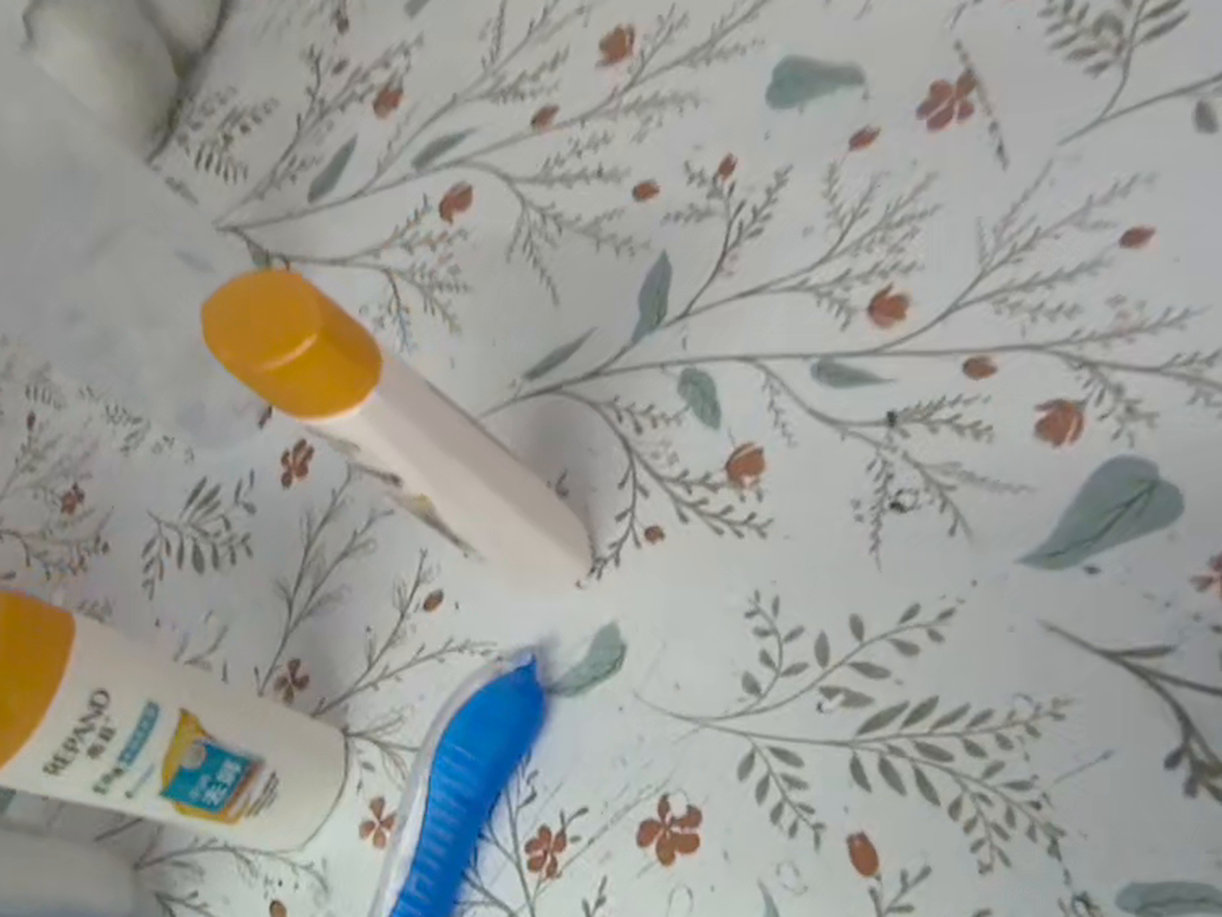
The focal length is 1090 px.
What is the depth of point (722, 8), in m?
0.362
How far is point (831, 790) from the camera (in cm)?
25.8
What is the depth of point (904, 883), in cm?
24.3
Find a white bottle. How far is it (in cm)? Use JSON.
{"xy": [286, 337], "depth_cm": 22.3}
